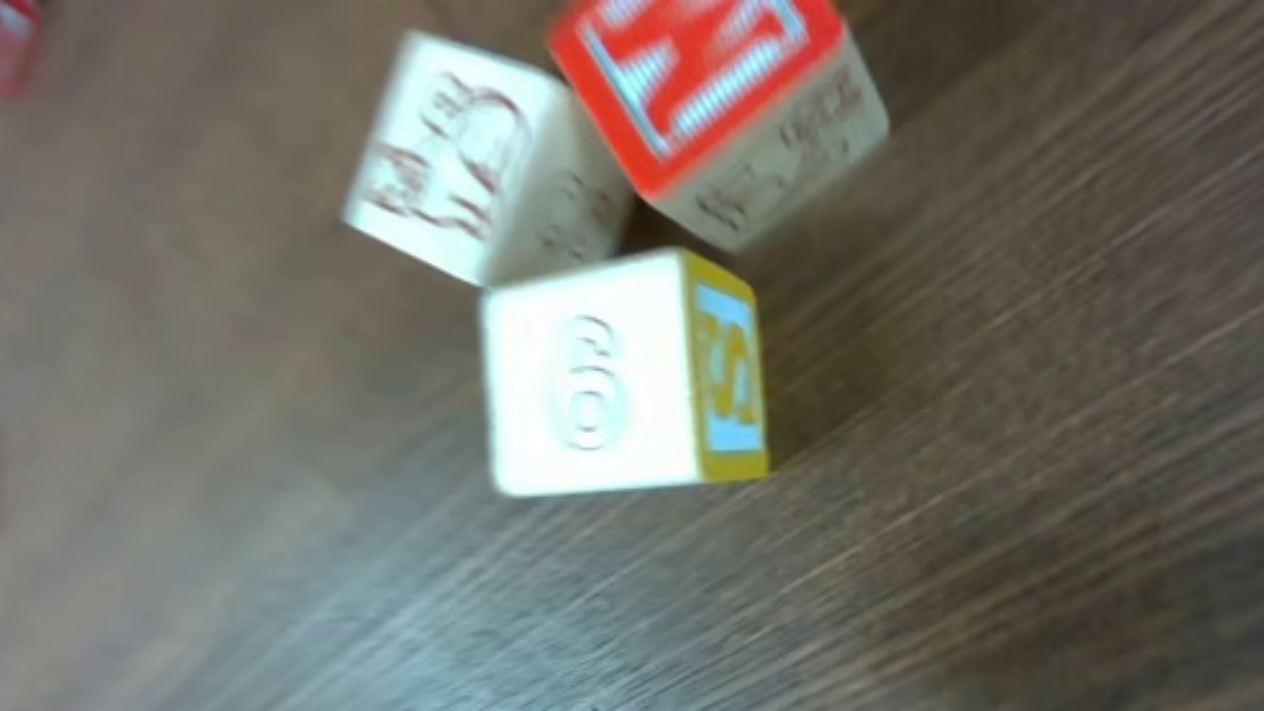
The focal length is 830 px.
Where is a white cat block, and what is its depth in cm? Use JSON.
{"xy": [492, 190], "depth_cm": 11.6}
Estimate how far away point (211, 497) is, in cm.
19.2
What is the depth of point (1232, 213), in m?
0.100
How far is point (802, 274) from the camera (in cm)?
12.5
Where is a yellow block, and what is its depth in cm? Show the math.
Location: (730, 407)
Edges: (721, 270), (734, 479)
Span in the image = √((734 - 721)² + (479 - 270)²) = 209 px
True span ≈ 2.9 cm
Depth = focal length × true span / span in the image = 830 × 2.9 / 209 = 11.5 cm
